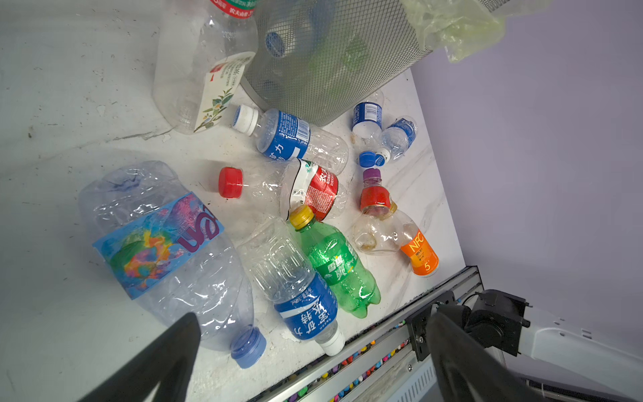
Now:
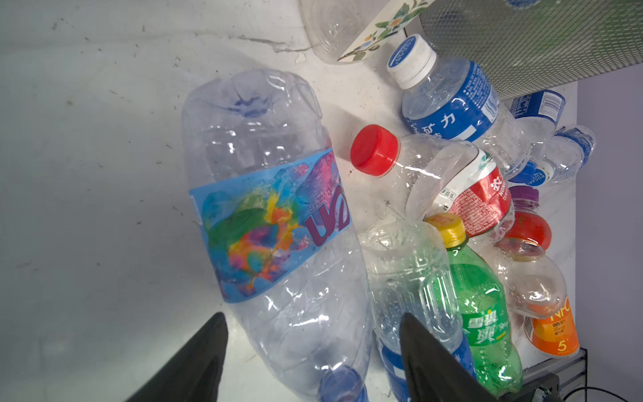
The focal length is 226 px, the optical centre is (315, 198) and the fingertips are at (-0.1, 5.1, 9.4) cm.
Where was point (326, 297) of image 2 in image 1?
[206, 280]
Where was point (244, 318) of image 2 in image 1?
[147, 305]
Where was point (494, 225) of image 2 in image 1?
[333, 203]
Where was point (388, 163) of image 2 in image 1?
[240, 187]
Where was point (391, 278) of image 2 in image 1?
[261, 258]
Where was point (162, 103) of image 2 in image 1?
[64, 198]
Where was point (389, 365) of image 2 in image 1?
[278, 314]
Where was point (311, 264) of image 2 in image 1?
[192, 263]
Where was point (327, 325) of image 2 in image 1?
[211, 296]
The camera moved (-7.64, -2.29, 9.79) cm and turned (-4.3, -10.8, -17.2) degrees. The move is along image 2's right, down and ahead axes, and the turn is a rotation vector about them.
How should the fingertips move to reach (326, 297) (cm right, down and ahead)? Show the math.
Match in image 1: (206, 280)
Lens distortion: small
Corrected for the turn = (206, 280) rotated by (4.3, 10.8, 17.2) degrees = (241, 230)
Disparity in x = 241 - 326 = -85 px
Pixels from centre = 241 - 315 = -74 px
Depth = (focal length * move right - pixels from centre * move ahead) / disparity = (226 * (-7.64) - (-74) * 9.79) / (-85) = (-1726.64 - (-724.46)) / (-85) = -1002.18 / (-85) = 11.8 cm
Right of the camera ≈ 0.6 cm
Down from the camera ≈ 4.9 cm
Offset = (right, down, depth) - fingertips = (0.6, 4.9, 11.8) - (-0.1, 5.1, 9.4) = (0.7, -0.2, 2.4) cm
Between the fingers? no
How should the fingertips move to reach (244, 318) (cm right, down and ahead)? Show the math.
Match in image 1: (147, 305)
Lens distortion: small
Corrected for the turn = (147, 305) rotated by (4.3, 10.8, 17.2) degrees = (190, 234)
Disparity in y = 234 - 318 = -84 px
Pixels from centre = 234 - 198 = 36 px
Depth = (focal length * move down - pixels from centre * move ahead) / disparity = (226 * (-2.29) - 36 * 9.79) / (-84) = (-517.54 - 352.44) / (-84) = -869.98 / (-84) = 10.4 cm
Right of the camera ≈ -3.3 cm
Down from the camera ≈ 5.2 cm
Offset = (right, down, depth) - fingertips = (-3.3, 5.2, 10.4) - (-0.1, 5.1, 9.4) = (-3.2, 0.1, 1.0) cm
Between the fingers? maybe
